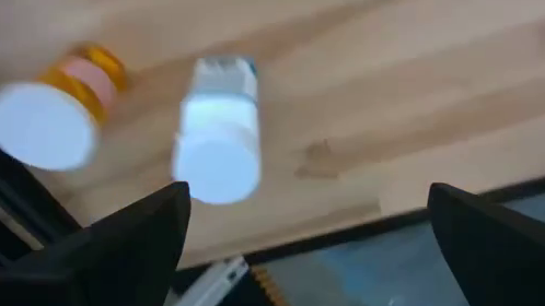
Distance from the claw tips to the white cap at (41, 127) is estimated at 13cm.
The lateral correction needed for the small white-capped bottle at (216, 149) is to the left.
